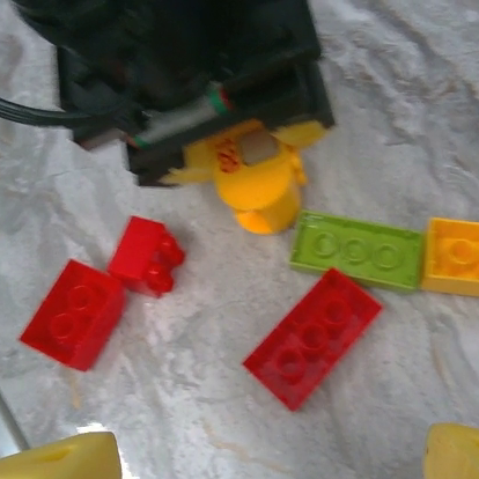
If this image were projected onto a see-through screen, is the long red brick near (314, 339) on the left or right for viewers on the projector's side? right
Suppose a sheet of paper hides the photo's left half. Would most of the long red brick near (314, 339) be hidden? no
Which side of the red square brick near (74, 312) is the small red brick near (149, 255) on, right or left? right
To stop the green brick near (358, 249) from being pushed sideways into the small red brick near (149, 255), which side of the green brick near (358, 249) should a stopper go on, right or left, as the camera sees it? left
If the left half of the photo were blacked out, could you still see the green brick near (358, 249)? yes
To close the horizontal gap between the red square brick near (74, 312) and the gripper by moving only the red square brick near (74, 312), should it be shifted left or right? right
